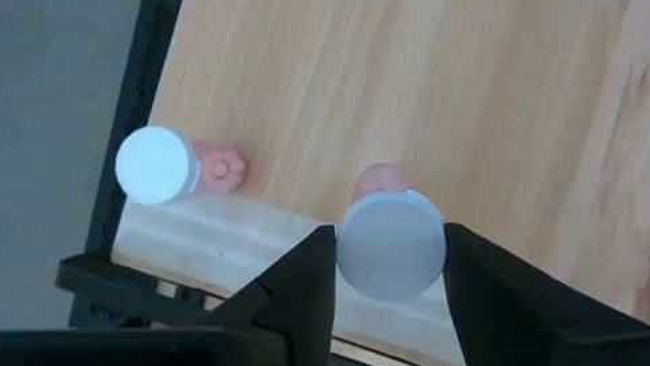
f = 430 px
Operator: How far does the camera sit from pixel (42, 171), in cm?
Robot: The distance from the camera to pixel (42, 171) is 134.1 cm.
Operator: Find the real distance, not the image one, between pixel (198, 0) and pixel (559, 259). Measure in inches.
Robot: The segment joining pixel (198, 0) and pixel (559, 259) has a length of 11.8 in.
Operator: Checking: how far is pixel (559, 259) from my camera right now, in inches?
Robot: From the lens, pixel (559, 259) is about 12.5 in away.
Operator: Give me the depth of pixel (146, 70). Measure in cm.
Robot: In this image, the depth of pixel (146, 70) is roughly 66.3 cm.
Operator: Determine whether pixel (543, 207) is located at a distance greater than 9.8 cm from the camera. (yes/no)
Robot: Yes.
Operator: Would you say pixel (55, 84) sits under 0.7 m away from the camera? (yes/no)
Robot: No.
